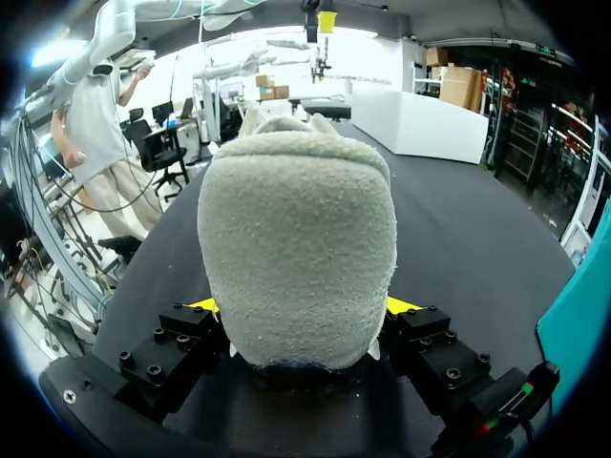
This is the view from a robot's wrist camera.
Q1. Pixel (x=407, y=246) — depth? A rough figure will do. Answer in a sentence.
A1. I'd estimate 18 centimetres.

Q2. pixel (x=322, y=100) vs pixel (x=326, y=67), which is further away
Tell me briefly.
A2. Probably pixel (x=322, y=100).

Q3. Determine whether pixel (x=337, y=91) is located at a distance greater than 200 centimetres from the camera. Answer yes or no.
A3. Yes

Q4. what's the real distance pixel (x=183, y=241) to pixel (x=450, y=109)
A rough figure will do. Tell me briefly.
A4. About 55 centimetres, straight-line.

